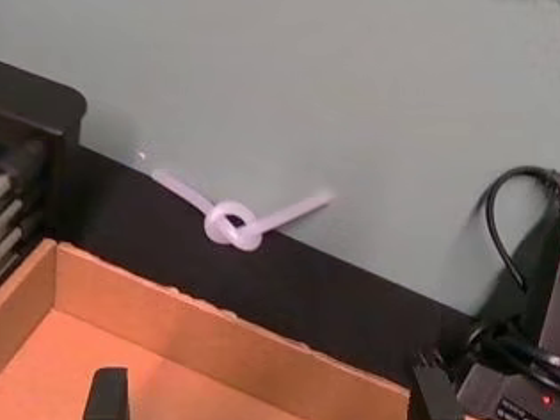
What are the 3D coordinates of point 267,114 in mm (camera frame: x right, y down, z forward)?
(-6, -46, 337)

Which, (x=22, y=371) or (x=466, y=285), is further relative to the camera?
(x=466, y=285)

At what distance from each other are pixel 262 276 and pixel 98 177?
109mm

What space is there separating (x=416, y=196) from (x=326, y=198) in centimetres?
4.6

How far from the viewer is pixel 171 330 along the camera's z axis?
28.9 cm

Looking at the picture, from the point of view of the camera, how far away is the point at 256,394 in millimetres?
294

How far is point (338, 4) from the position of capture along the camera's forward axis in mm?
292

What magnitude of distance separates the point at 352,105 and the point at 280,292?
0.098 meters

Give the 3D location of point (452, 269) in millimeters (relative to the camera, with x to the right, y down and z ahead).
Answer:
(84, 29, 349)

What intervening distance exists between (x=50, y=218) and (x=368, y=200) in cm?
14.9

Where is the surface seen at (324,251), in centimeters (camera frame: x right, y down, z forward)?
(2.3, 2.2, 37.3)

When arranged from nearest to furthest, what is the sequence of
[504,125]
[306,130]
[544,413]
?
[544,413] < [504,125] < [306,130]

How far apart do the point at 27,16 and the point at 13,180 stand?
0.477ft

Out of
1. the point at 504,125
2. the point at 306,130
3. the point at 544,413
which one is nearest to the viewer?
the point at 544,413

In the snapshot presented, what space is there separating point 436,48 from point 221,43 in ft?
0.327

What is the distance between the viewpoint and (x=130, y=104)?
367 millimetres

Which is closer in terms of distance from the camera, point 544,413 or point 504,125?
point 544,413

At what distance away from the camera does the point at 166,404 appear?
0.285 metres

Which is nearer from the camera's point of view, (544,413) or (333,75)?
(544,413)

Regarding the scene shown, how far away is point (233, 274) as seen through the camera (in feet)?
1.144

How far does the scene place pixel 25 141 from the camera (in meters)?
0.265

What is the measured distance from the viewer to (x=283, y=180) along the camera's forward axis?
1.172 ft

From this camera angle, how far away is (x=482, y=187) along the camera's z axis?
316 mm
